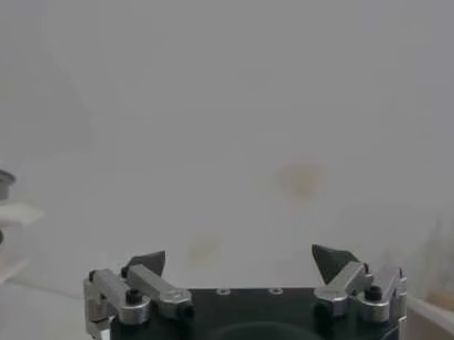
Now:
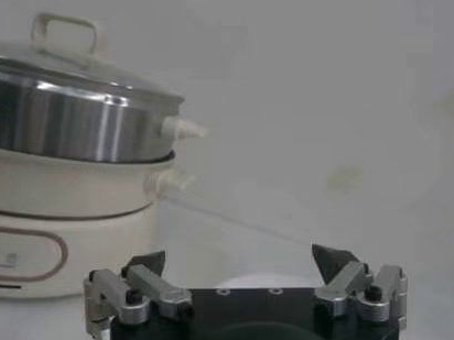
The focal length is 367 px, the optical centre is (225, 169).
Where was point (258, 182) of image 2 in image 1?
[118, 256]
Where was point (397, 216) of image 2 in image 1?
[252, 282]
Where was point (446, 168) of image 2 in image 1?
[291, 236]
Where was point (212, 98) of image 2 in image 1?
[70, 171]
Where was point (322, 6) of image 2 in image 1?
[177, 89]
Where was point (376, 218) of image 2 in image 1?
[234, 286]
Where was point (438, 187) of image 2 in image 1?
[285, 253]
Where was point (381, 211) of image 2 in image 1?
[238, 279]
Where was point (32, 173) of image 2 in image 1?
out of view
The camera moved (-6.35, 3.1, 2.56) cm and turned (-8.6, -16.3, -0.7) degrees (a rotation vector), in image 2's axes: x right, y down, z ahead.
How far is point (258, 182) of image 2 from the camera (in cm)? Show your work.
Same point in image 1: (118, 256)
Lens distortion: small
Corrected for the turn = (118, 256) rotated by (8.6, 16.3, 0.7) degrees = (226, 196)
Parallax in x = 226 - 258 = -32 px
Pixels from centre = 226 - 225 = 1 px
Depth = (focal length * move right - pixels from centre * move ahead) / parallax = (367 * (-6.35) - 1 * 2.56) / (-32) = (-2330.45 - 2.56) / (-32) = -2333.01 / (-32) = 72.9 cm
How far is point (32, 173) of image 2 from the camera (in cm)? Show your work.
Same point in image 1: out of view, so can't triangulate
Estimated depth: about 31.4 cm
